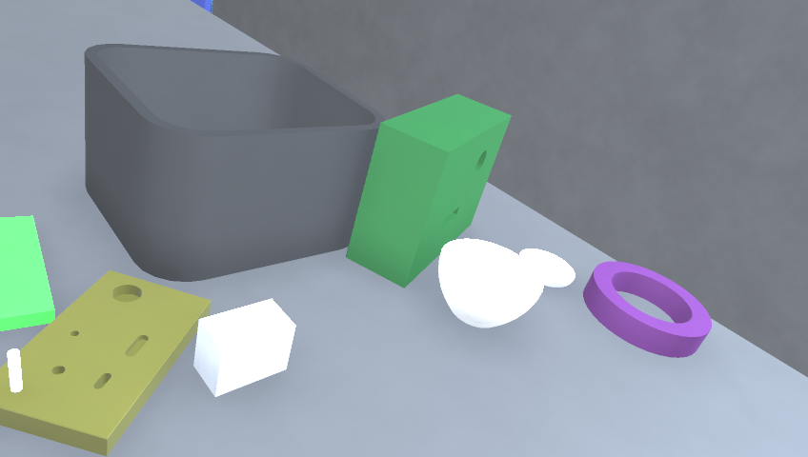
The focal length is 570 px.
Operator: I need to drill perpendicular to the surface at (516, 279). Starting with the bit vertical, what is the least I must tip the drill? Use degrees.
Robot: 69°
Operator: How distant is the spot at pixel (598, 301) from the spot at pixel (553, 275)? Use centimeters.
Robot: 5.7 centimetres
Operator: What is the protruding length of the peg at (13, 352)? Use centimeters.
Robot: 2.5 centimetres
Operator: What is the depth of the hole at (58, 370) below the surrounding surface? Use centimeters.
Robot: 0.5 centimetres
